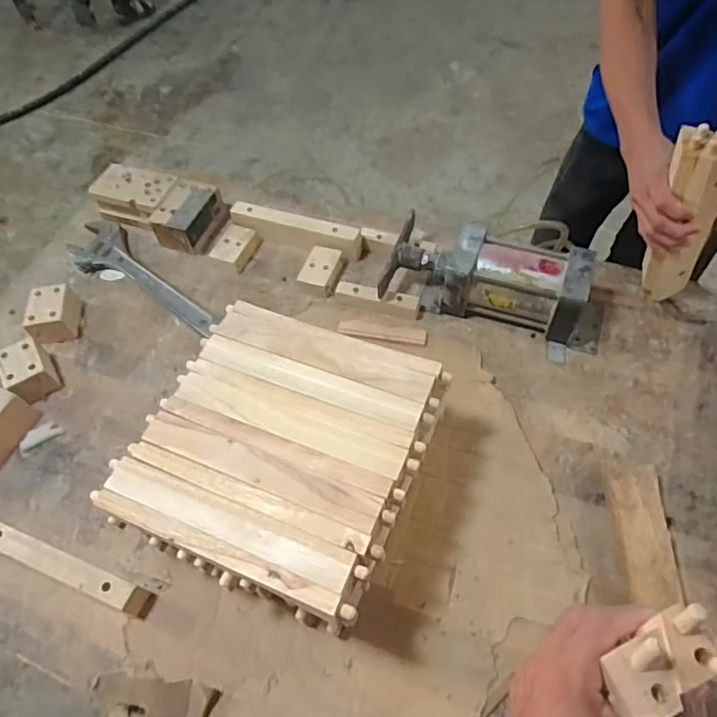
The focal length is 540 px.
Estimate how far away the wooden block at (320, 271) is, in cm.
84.8
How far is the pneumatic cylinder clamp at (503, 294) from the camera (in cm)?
77.0
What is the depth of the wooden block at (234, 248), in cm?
88.5
